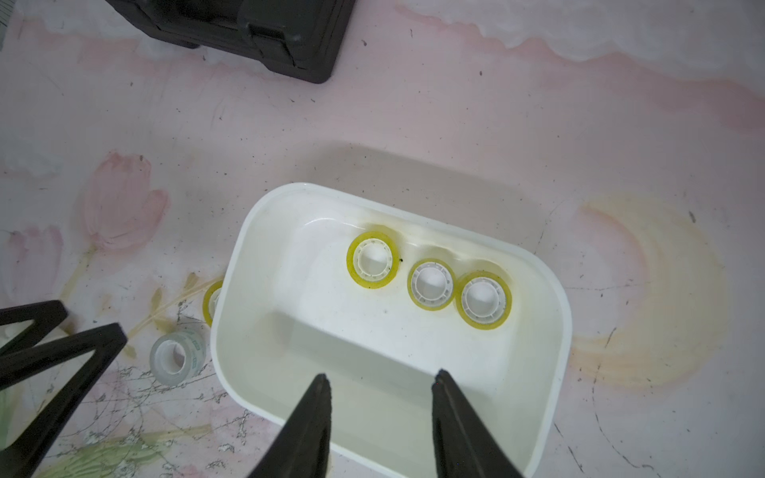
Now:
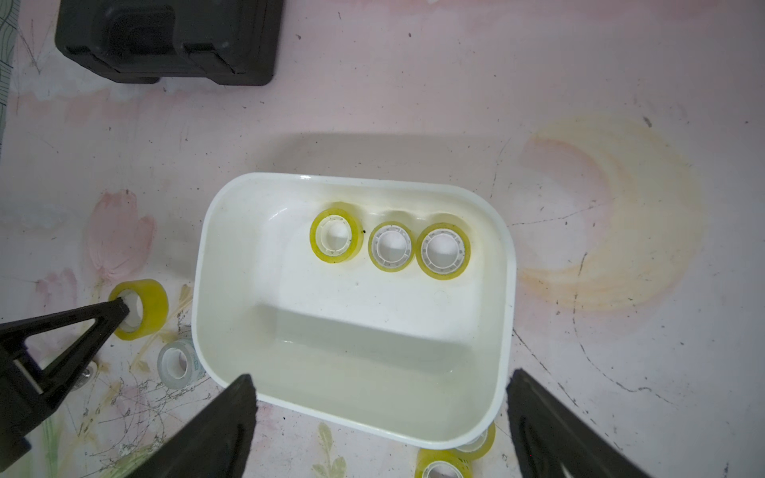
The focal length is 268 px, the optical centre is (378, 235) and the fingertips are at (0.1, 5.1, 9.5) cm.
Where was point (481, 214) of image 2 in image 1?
[536, 276]
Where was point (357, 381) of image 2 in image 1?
[372, 412]
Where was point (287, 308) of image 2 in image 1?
[306, 322]
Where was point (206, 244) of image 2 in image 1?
[242, 246]
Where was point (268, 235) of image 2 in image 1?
[297, 241]
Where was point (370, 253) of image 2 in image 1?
[409, 286]
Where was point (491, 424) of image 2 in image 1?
out of view
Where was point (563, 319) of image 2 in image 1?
[584, 386]
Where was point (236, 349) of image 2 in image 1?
[248, 355]
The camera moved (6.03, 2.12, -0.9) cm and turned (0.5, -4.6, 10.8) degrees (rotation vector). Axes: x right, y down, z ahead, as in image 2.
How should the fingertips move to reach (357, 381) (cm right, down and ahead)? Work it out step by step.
In image 1: (372, 412)
Lens distortion: small
With the camera's turn undone = (372, 412) rotated by (-0.5, 4.6, -10.8) degrees = (427, 412)
Disparity in x = 427 - 357 = 70 px
Pixels from centre = 427 - 378 = 49 px
Depth = (focal length * move right - pixels from centre * move ahead) / disparity = (268 * 6.03 - 49 * (-0.9)) / 70 = (1616.04 - (-44.1)) / 70 = 1660.14 / 70 = 23.7 cm
Right of the camera ≈ -1.9 cm
Down from the camera ≈ 12.1 cm
Offset = (right, down, depth) - fingertips = (-1.9, 12.1, 23.7) - (0.1, 5.1, 9.5) = (-2.0, 7.0, 14.2) cm
Would closing now pinch that exact spot? no
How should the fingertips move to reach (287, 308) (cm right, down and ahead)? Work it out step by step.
In image 1: (306, 322)
Lens distortion: small
With the camera's turn undone = (306, 322) rotated by (-0.5, 4.6, -10.8) degrees = (346, 333)
Disparity in x = 346 - 287 = 59 px
Pixels from centre = 346 - 378 = -32 px
Depth = (focal length * move right - pixels from centre * move ahead) / disparity = (268 * 6.03 - (-32) * (-0.9)) / 59 = (1616.04 - 28.8) / 59 = 1587.24 / 59 = 26.9 cm
Right of the camera ≈ -9.1 cm
Down from the camera ≈ 6.9 cm
Offset = (right, down, depth) - fingertips = (-9.1, 6.9, 26.9) - (0.1, 5.1, 9.5) = (-9.2, 1.8, 17.4) cm
Would closing now pinch that exact spot? no
